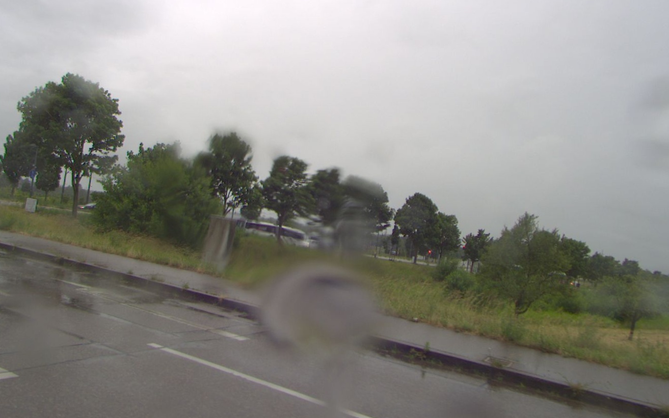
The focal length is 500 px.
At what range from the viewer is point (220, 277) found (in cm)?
1211

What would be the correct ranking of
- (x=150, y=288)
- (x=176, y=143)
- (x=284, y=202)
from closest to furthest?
(x=150, y=288), (x=176, y=143), (x=284, y=202)

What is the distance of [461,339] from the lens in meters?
8.97

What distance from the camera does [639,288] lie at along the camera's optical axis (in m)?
49.5

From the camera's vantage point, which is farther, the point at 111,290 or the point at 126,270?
the point at 126,270

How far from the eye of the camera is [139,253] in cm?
1374

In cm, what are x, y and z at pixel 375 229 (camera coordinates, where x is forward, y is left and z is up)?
(6853, -539, -275)

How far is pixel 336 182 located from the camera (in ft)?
201

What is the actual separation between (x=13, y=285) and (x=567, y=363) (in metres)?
9.12

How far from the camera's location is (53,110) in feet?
111

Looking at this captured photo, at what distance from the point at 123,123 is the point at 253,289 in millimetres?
28116

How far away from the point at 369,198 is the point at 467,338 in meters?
58.9

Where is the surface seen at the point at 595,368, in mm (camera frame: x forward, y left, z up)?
(8175, -4123, -2434)

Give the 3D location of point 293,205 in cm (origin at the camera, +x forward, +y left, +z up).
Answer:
(5318, 443, 36)

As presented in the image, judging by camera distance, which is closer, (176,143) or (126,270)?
(126,270)

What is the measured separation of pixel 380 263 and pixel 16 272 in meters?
65.8

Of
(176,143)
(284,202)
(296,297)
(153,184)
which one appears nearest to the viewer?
(296,297)

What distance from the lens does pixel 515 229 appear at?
36041mm

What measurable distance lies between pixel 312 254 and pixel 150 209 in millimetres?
31059

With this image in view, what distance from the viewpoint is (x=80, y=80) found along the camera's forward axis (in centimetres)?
3245

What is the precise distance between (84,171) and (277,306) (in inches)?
1248

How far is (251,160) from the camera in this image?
157 feet

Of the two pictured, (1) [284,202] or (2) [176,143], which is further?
(1) [284,202]
